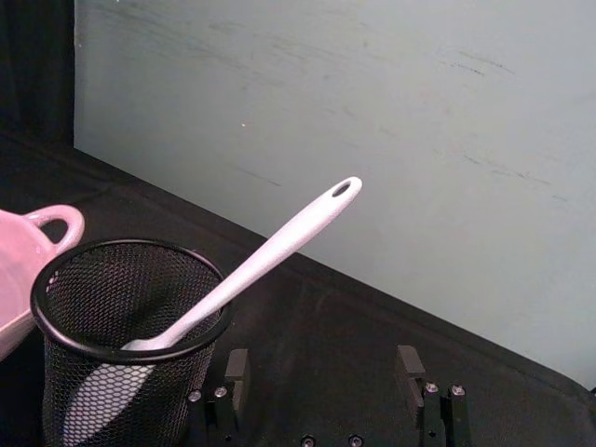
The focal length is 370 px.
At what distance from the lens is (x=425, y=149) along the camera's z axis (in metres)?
0.657

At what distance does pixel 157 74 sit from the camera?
2.516 ft

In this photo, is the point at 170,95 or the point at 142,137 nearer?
the point at 170,95

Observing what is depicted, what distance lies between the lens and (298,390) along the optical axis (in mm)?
287

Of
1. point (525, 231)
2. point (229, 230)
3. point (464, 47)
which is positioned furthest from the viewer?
point (525, 231)

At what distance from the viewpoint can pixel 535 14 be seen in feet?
1.772

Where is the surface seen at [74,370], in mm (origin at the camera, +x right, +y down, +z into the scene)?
(-94, 62, 154)

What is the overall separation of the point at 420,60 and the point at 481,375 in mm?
490

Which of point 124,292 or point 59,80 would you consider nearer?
point 124,292

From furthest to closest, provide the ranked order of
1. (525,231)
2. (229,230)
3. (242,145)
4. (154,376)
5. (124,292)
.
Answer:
(242,145) → (525,231) → (229,230) → (124,292) → (154,376)

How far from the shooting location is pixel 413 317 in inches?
15.93

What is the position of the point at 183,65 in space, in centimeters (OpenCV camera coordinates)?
(-23.1, -32.3, 74.2)

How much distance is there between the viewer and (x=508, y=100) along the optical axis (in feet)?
1.937

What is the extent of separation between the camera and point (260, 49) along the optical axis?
2.241ft

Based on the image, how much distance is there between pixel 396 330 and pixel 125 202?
33.6cm

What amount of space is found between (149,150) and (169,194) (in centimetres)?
43.6

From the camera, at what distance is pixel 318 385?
11.67 inches

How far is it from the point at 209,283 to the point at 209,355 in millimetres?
43

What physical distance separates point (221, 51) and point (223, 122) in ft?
0.441

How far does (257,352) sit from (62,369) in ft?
0.553

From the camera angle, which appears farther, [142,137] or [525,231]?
[142,137]

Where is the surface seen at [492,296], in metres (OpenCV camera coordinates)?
(0.383, 0.143, 0.718)

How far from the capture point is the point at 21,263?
0.255 metres
